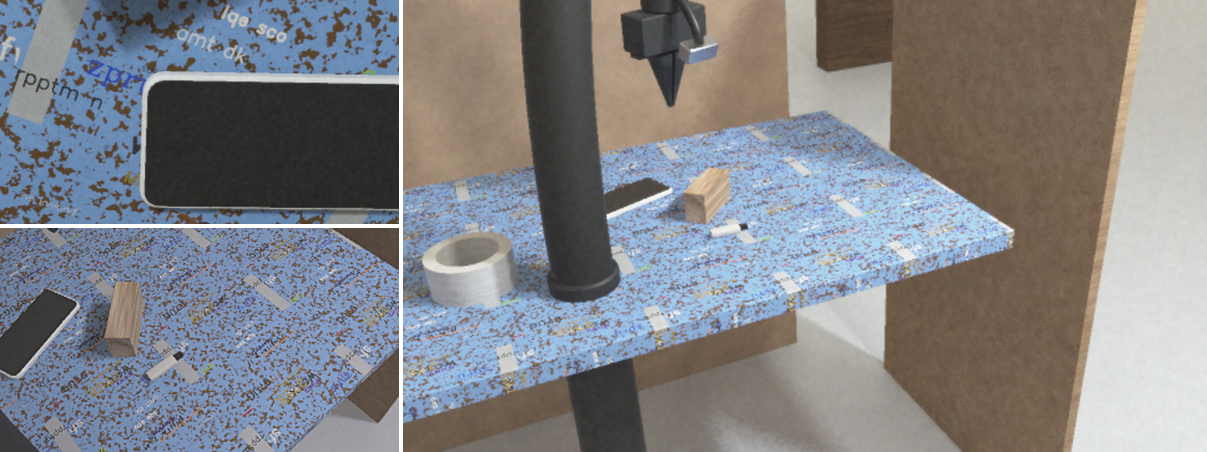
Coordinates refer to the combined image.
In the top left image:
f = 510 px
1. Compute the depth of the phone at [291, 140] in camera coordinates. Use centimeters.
24.8
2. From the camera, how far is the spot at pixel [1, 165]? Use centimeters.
24.3
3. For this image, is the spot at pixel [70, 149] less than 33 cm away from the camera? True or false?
True.
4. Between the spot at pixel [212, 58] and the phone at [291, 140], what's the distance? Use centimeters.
5.4
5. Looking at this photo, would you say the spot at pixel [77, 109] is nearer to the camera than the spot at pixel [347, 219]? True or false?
True.
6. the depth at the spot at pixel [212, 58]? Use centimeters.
23.6
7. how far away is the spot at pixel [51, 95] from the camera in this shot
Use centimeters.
23.2
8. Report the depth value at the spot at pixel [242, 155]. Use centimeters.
24.8
